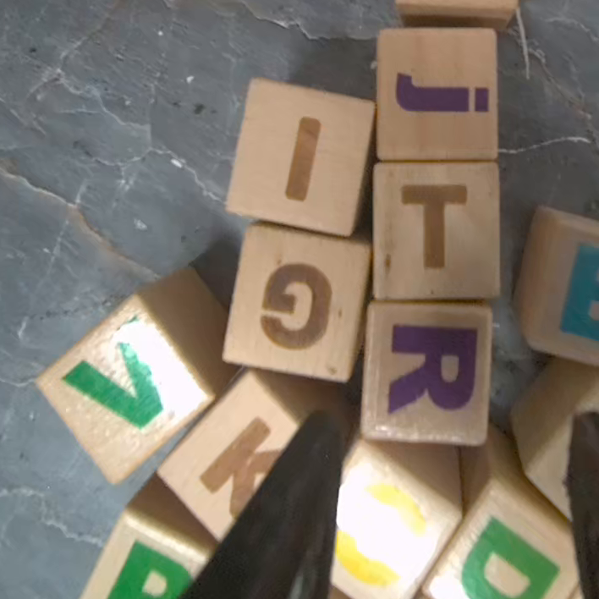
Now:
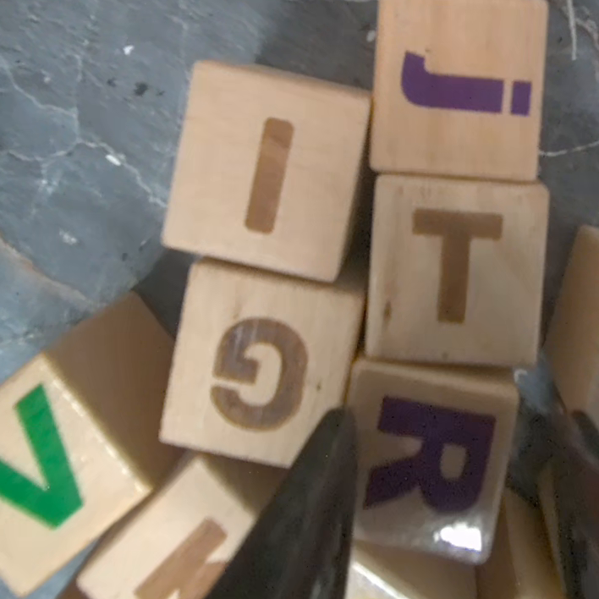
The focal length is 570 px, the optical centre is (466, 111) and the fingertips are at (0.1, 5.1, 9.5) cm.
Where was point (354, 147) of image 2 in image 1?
[364, 138]
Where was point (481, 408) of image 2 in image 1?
[466, 324]
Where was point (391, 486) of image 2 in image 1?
[406, 392]
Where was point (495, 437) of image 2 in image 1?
[478, 345]
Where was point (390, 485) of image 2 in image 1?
[405, 392]
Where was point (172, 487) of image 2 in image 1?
[229, 395]
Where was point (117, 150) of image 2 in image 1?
[179, 155]
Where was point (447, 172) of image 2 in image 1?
[429, 157]
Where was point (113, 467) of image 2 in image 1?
[186, 381]
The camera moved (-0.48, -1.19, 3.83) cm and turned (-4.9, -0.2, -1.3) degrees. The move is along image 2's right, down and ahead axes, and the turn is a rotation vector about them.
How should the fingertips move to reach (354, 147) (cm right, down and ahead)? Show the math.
Same point in image 1: (364, 138)
Lens distortion: small
Without the rotation = (364, 138) rotated by (4.9, 0.2, 1.3) degrees = (366, 87)
Disparity in y = 87 - 147 = -60 px
Pixels from centre = 87 - 111 = -24 px
Depth = (focal length * move down - pixels from centre * move ahead) / disparity = (570 * (-1.19) - (-24) * 3.83) / (-60) = (-678.3 - (-91.92)) / (-60) = -586.38 / (-60) = 9.8 cm
Right of the camera = (x - centre x) * depth / focal length = (354 - 466) * 9.8 / 570 = -1.9 cm
Down from the camera = (y - centre y) * depth / focal length = (147 - 111) * 9.8 / 570 = 0.6 cm
From the fingertips = (right, down, depth) - fingertips = (-1.9, 0.6, 9.8) - (0.1, 5.1, 9.5) = (-2.0, -4.5, 0.3) cm
Is that point where the fingertips would close? no
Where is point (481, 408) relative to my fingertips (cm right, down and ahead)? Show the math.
Same point in image 1: (466, 324)
Lens distortion: small
Without the rotation = (466, 324) rotated by (4.9, 0.2, 1.3) degrees = (464, 270)
Disparity in y = 270 - 408 = -138 px
Pixels from centre = 270 - 111 = 159 px
Depth = (focal length * move down - pixels from centre * move ahead) / disparity = (570 * (-1.19) - 159 * 3.83) / (-138) = (-678.3 - 608.97) / (-138) = -1287.27 / (-138) = 9.3 cm
Right of the camera ≈ 0.3 cm
Down from the camera ≈ 4.5 cm
From the fingertips = (right, down, depth) - fingertips = (0.3, 4.5, 9.3) - (0.1, 5.1, 9.5) = (0.2, -0.6, -0.2) cm
Is that point where the fingertips would close? yes
